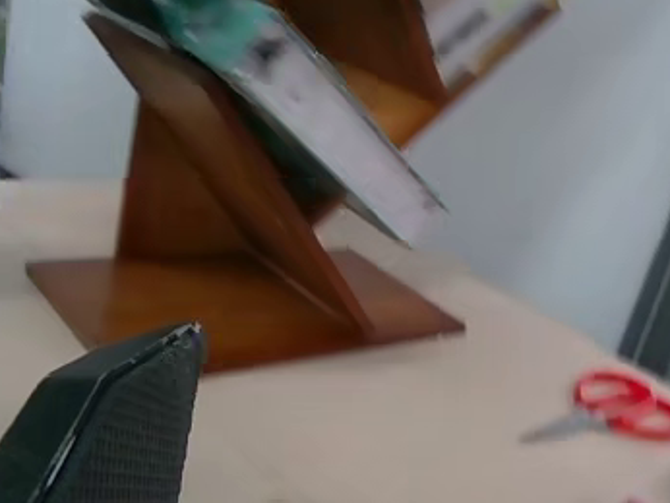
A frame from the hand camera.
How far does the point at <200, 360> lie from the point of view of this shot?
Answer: ~10.7 centimeters.
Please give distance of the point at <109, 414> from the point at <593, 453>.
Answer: ~46.4 centimeters.
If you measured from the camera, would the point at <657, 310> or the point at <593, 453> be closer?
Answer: The point at <593, 453>.
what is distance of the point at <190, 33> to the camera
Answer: ~35.2 centimeters.
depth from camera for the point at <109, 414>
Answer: ~7.6 centimeters.
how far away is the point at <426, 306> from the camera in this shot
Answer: ~63.0 centimeters.
